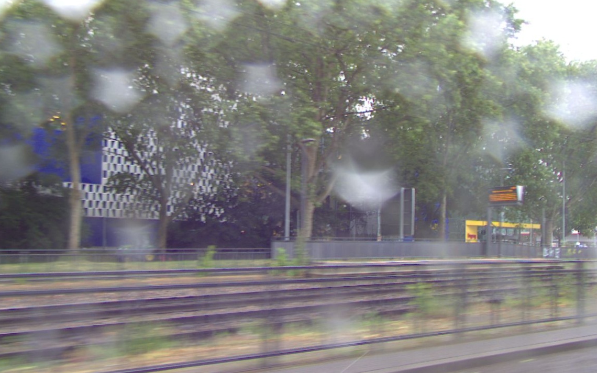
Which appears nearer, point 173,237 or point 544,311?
point 544,311

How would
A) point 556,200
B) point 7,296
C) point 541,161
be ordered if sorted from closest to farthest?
point 7,296
point 541,161
point 556,200

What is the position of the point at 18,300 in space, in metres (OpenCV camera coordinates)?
(-6.45, 2.49, 11.17)

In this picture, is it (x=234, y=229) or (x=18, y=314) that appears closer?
(x=18, y=314)

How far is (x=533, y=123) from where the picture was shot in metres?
39.1

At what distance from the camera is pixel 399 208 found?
36943 mm

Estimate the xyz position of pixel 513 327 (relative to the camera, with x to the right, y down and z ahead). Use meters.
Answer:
(2.95, 1.88, 7.28)

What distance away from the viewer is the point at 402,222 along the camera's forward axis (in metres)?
37.0

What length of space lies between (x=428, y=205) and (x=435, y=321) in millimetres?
58388

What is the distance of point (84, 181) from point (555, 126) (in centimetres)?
4433

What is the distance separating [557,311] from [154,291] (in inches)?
367

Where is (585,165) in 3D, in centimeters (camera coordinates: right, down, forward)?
(3305, -224, 6353)

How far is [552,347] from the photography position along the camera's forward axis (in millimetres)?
6801

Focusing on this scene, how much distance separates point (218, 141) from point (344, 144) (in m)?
24.4

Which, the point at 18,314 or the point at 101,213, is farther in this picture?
the point at 101,213

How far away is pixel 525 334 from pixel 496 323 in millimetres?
483

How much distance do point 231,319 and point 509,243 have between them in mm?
23734

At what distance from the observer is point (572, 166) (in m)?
55.1

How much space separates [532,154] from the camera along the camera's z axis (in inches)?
1890

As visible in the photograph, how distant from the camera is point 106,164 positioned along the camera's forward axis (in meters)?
51.9

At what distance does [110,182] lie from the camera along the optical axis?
42.7 meters

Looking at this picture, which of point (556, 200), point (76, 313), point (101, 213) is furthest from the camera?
point (556, 200)

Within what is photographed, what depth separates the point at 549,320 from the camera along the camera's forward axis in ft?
26.4
